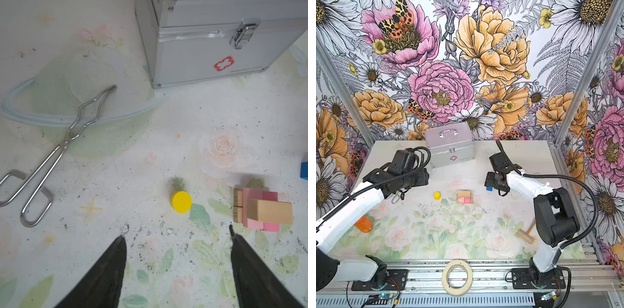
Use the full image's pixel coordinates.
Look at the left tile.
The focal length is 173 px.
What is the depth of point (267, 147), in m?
0.35
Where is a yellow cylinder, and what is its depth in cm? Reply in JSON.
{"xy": [181, 202], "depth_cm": 26.2}
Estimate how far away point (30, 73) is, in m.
0.29
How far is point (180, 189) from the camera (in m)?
0.30
